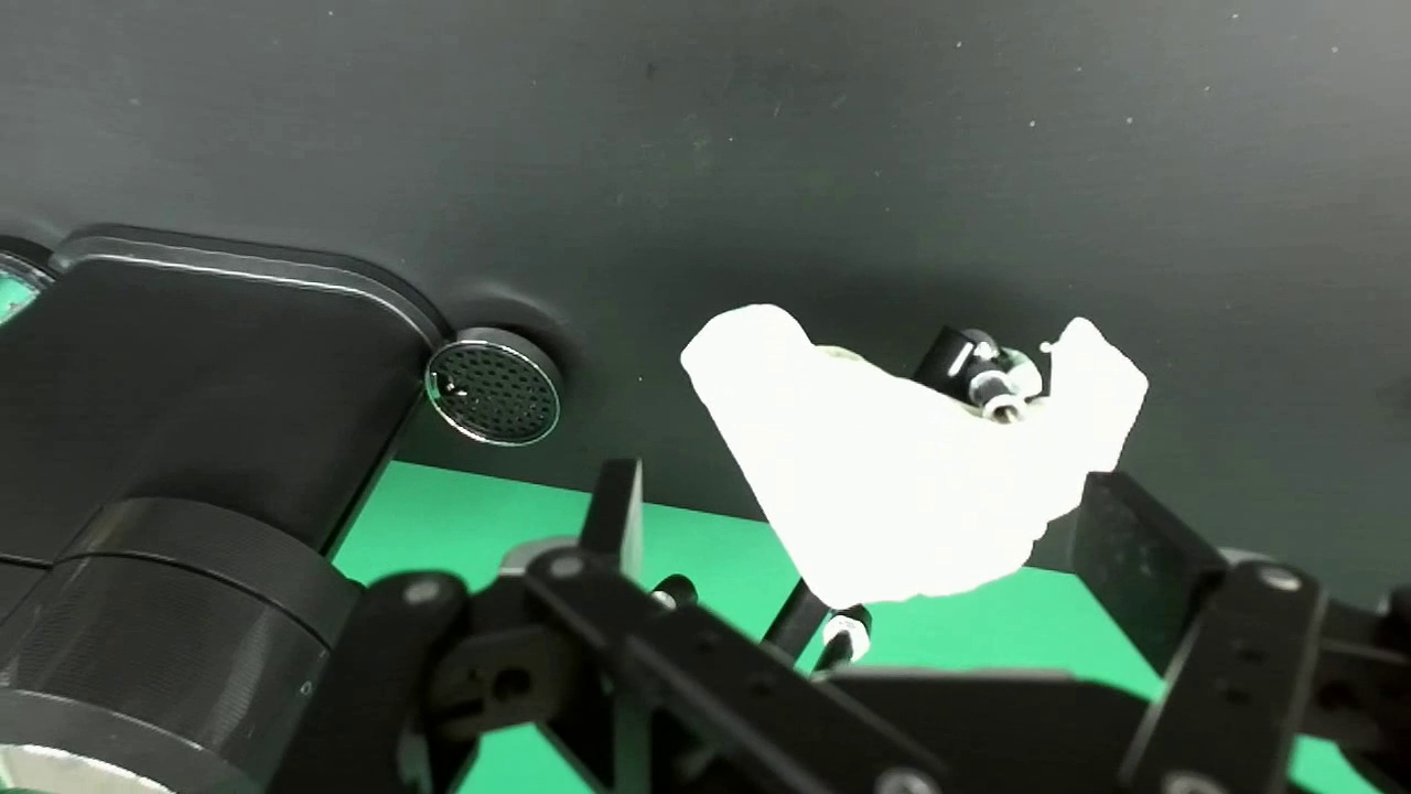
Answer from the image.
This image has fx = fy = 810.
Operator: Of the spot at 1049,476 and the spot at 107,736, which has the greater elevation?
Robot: The spot at 107,736
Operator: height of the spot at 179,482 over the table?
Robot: 175 millimetres
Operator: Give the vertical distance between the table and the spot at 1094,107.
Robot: 0 millimetres
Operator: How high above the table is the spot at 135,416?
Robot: 137 millimetres
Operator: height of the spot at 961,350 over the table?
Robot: 146 millimetres
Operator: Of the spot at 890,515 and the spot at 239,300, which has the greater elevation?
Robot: The spot at 890,515
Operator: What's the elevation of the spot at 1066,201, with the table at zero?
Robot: 0 millimetres
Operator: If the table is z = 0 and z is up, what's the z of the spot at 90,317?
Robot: 65 millimetres
